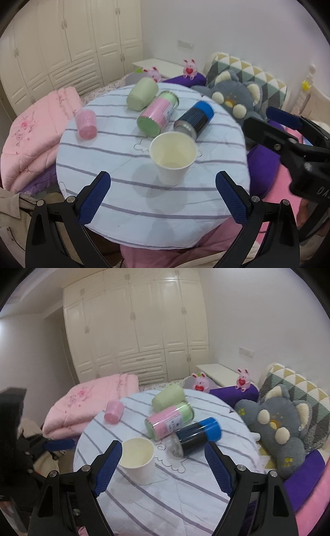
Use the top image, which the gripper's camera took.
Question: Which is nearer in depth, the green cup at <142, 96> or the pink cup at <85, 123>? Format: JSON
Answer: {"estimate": "pink cup"}

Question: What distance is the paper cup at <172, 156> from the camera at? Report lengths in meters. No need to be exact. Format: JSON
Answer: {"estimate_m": 0.25}

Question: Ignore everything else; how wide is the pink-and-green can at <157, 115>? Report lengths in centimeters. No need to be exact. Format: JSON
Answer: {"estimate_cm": 6}

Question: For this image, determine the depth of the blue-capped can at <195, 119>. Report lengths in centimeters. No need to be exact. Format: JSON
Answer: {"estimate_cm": 28}

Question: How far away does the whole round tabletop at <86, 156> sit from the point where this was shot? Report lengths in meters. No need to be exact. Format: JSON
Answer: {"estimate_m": 0.28}

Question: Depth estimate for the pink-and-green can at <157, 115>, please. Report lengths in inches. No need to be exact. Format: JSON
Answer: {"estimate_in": 12}

